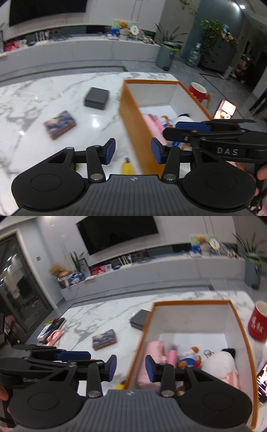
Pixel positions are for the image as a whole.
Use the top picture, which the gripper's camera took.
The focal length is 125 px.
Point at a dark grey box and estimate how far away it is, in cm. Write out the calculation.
Position in the image: (97, 98)
Opposite edges: (85, 96), (108, 101)
Span in the image = √((108 − 85)² + (101 − 96)²) = 24 px
Actual span ≈ 7.7 cm
Depth = focal length × actual span ÷ span in the image = 125 × 7.7 ÷ 24 = 40.1 cm
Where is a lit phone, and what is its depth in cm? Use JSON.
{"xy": [224, 110], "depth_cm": 34.4}
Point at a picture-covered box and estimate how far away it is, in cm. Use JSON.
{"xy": [59, 124], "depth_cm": 29.7}
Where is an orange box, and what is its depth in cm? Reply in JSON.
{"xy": [133, 116], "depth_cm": 29.8}
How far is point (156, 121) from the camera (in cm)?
30.6
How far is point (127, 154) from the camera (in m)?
0.312
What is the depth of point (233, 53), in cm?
219.6
